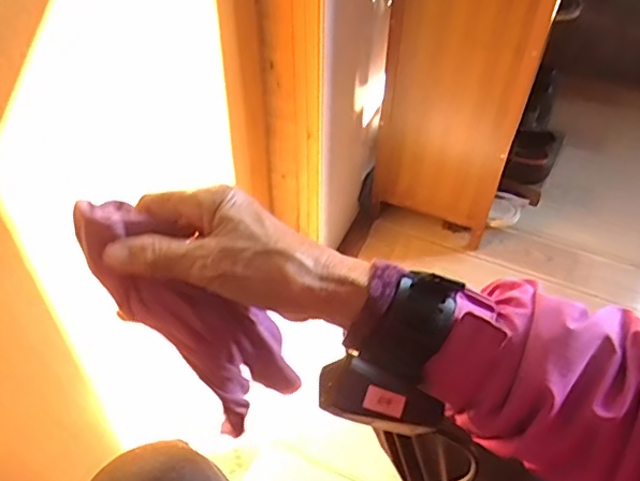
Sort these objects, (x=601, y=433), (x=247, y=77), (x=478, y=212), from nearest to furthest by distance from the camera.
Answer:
(x=601, y=433) → (x=247, y=77) → (x=478, y=212)

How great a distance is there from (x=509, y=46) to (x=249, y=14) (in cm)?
40.5

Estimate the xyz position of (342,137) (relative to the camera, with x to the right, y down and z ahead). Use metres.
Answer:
(0.041, -0.193, 1.128)

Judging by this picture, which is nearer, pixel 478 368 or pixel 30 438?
pixel 478 368

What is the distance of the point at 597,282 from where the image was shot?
3.856 ft

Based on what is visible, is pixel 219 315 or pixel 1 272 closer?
pixel 219 315

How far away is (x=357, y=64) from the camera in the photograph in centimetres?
101.1

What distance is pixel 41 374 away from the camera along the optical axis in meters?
0.60

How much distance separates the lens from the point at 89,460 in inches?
28.34

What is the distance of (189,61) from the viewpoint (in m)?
0.73

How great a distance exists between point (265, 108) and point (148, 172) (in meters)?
0.20

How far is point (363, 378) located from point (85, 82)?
0.57 m

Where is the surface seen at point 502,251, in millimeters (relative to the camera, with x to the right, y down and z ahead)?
(361, 22, 1188)

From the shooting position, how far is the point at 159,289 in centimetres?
35.5

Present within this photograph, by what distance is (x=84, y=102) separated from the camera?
0.74 m

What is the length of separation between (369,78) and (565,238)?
528mm

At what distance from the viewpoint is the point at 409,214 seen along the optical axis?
121.8 cm

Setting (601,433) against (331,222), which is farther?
(331,222)

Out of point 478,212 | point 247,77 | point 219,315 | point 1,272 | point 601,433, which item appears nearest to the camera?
point 601,433

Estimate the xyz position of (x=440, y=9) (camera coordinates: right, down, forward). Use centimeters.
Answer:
(19.2, -36.8, 95.4)

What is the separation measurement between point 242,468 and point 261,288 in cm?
64.3

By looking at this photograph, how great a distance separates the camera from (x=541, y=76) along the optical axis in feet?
4.21

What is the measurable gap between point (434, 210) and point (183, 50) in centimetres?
63.9
